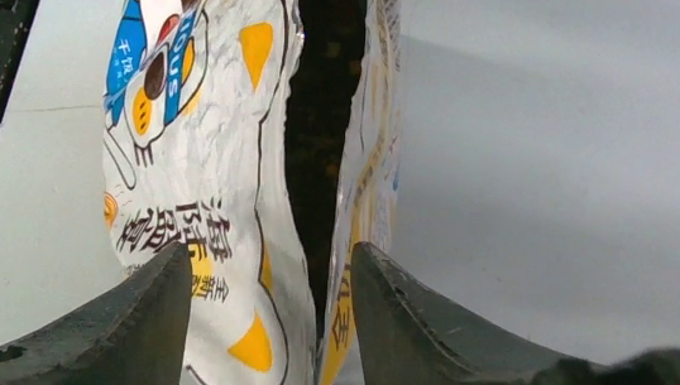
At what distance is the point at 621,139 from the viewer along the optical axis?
1.780 ft

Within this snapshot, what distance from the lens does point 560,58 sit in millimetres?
534

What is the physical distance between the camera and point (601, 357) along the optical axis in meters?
0.504

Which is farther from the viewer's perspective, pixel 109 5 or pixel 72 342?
pixel 109 5

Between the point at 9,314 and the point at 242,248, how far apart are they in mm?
285

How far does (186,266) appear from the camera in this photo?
0.135 m

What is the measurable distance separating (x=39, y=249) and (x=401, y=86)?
320mm

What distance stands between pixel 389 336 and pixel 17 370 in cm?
6.1

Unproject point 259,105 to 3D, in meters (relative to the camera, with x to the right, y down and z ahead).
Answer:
(-0.025, -0.027, 0.166)

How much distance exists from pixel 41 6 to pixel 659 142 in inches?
22.25

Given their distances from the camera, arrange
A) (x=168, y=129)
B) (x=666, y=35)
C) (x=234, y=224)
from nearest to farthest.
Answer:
(x=234, y=224) < (x=168, y=129) < (x=666, y=35)

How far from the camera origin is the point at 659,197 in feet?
1.796

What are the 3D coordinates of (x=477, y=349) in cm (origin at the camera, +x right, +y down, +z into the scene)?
(1.9, 2.2, 7.9)

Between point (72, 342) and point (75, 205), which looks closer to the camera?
point (72, 342)

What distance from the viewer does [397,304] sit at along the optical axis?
0.099 m

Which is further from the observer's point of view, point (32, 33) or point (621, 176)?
point (621, 176)

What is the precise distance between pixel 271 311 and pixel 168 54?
123mm

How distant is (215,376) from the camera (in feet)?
0.607

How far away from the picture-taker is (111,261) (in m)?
0.387

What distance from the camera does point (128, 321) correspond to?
0.087 m

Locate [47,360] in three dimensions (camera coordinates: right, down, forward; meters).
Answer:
(-0.039, 0.023, 0.068)

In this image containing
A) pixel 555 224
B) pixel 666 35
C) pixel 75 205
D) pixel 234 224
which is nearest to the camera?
pixel 234 224

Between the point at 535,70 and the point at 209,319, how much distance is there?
0.433 m
